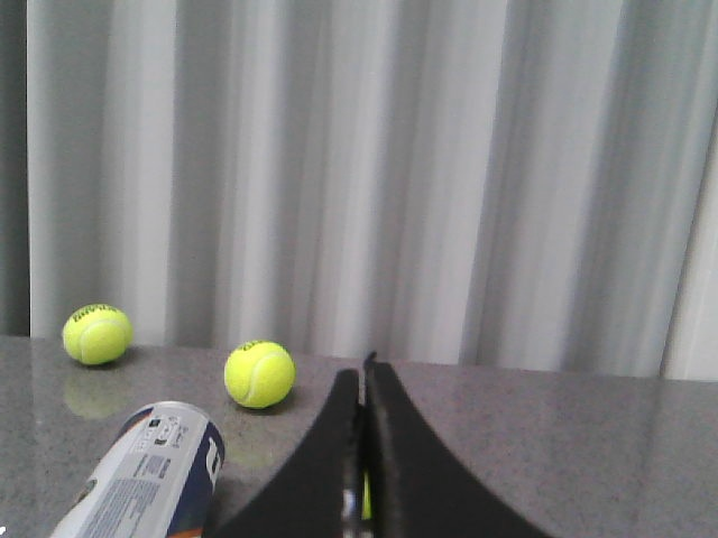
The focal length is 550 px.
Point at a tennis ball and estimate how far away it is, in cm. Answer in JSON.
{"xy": [260, 372], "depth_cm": 52.9}
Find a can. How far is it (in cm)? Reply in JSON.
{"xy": [150, 488], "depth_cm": 30.8}
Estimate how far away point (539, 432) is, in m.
0.562
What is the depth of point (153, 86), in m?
0.652
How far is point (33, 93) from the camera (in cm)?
63.9
